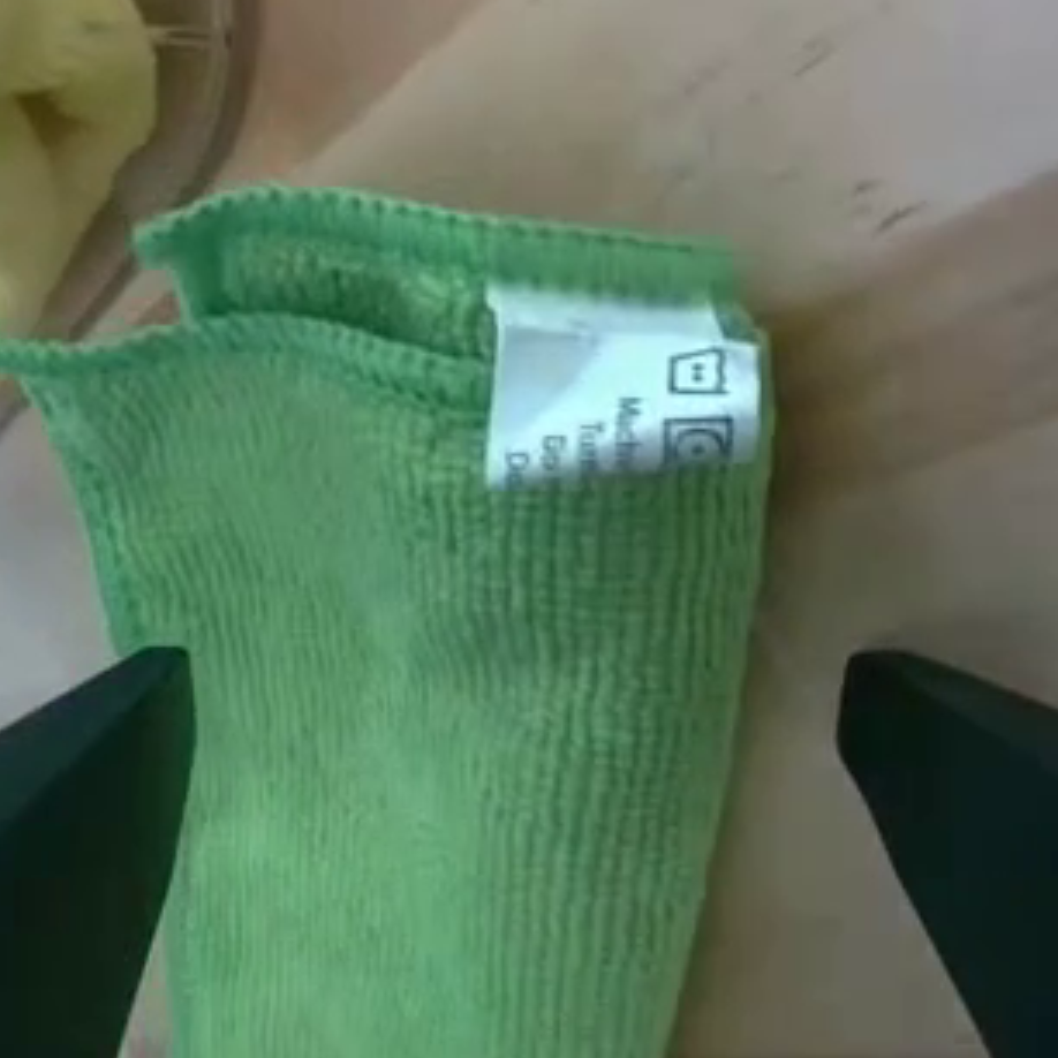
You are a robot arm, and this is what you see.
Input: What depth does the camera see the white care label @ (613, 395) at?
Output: 99 millimeters from the camera.
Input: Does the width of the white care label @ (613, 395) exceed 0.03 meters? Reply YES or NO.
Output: NO
